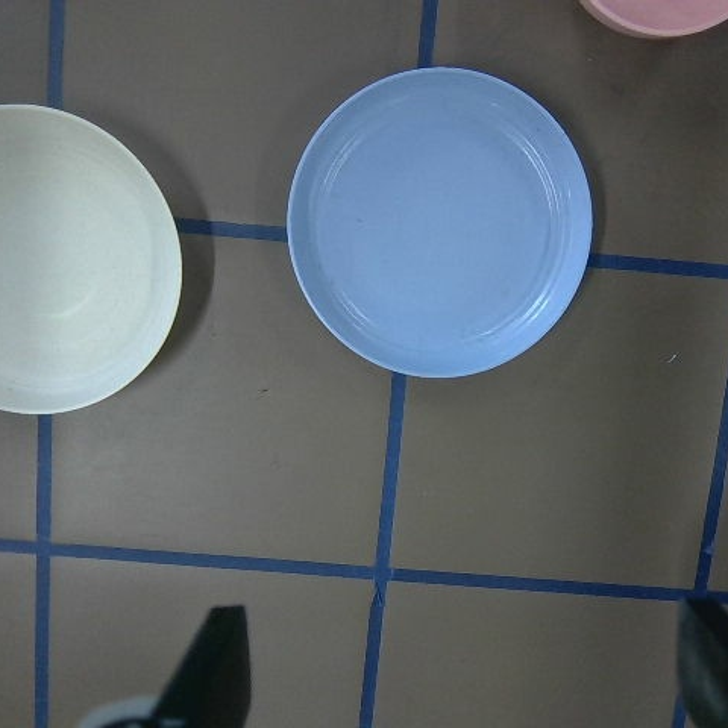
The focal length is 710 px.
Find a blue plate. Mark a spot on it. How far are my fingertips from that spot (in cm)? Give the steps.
Where the fingertips would meet: pixel (458, 618), depth ~ 16.0 cm
Blue plate: pixel (442, 205), depth ~ 48.2 cm
Ahead = object depth - fingertip depth = 48.2 - 16.0 = 32.2 cm
Right of the fingertips ~ 1.2 cm
Down from the fingertips ~ -16.6 cm
Total distance = sqrt(ahead**2 + right**2 + down**2) = sqrt(32.2**2 + 1.2**2 + (-16.6)**2) = 36.2 cm
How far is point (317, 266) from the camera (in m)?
0.477
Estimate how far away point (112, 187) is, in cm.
46.9
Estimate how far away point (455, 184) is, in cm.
48.0
